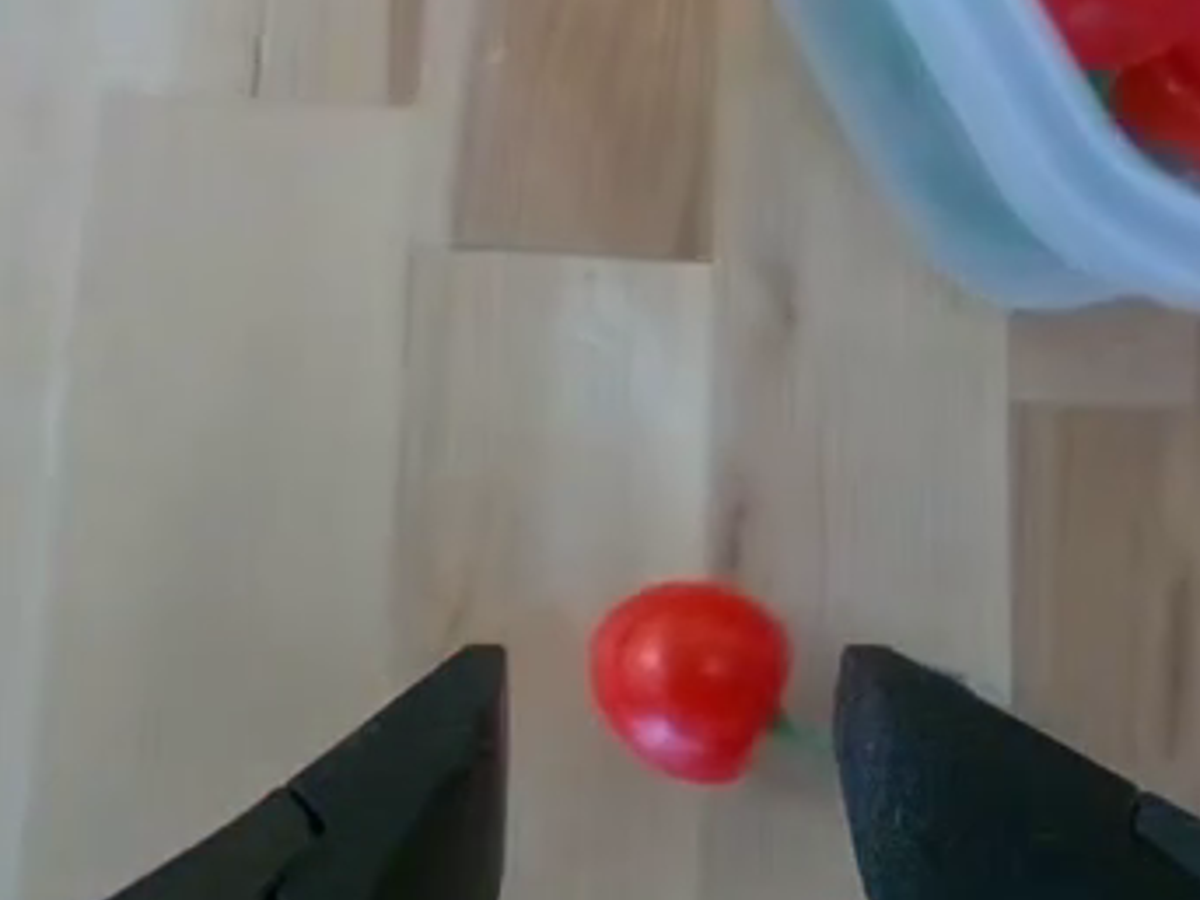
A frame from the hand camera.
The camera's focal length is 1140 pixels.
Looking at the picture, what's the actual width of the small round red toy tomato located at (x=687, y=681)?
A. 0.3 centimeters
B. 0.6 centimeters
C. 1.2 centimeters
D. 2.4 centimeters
D
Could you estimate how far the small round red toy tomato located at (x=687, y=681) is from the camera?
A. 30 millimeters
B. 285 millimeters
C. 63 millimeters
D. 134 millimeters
D
